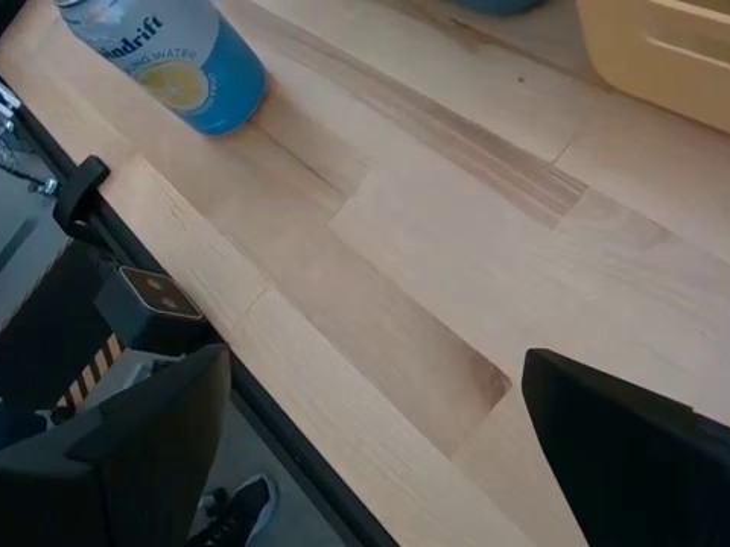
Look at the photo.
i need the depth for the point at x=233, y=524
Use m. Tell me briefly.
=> About 1.086 m.
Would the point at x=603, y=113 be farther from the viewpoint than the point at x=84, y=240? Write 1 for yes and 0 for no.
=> 0
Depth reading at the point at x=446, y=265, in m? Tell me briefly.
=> Around 0.255 m.
